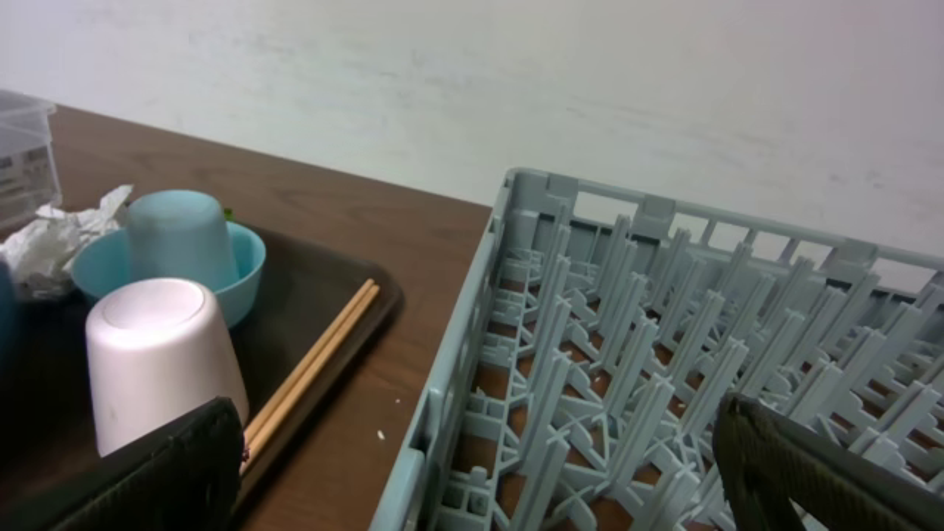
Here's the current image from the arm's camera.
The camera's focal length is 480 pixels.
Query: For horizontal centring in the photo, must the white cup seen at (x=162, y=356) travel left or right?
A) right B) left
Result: A)
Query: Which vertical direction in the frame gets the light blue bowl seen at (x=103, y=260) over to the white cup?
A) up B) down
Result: B)
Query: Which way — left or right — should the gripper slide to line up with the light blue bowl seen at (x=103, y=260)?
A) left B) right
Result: A)
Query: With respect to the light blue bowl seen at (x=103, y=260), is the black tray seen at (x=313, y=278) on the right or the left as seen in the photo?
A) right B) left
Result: A)
